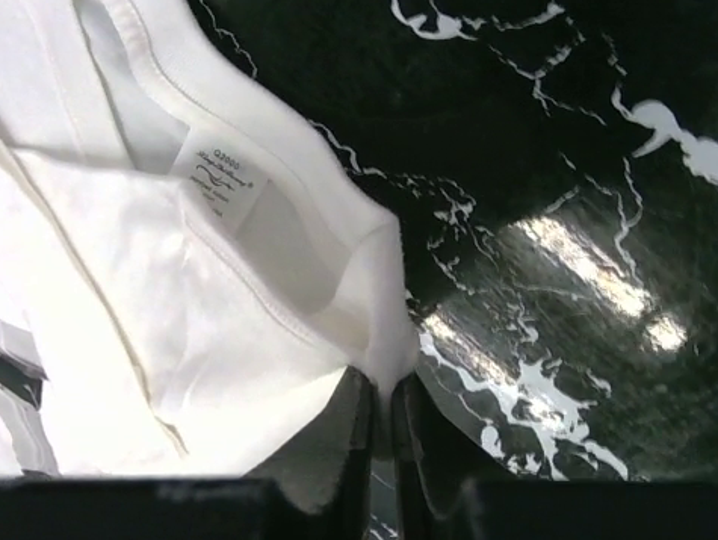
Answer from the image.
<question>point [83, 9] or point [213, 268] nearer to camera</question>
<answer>Point [83, 9]</answer>
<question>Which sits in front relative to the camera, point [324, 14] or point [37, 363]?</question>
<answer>Point [324, 14]</answer>
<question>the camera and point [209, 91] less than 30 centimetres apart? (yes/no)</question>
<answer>Yes</answer>
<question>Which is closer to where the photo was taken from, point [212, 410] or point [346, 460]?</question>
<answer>Point [346, 460]</answer>
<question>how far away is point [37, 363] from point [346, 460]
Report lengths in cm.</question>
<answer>29.4 centimetres</answer>
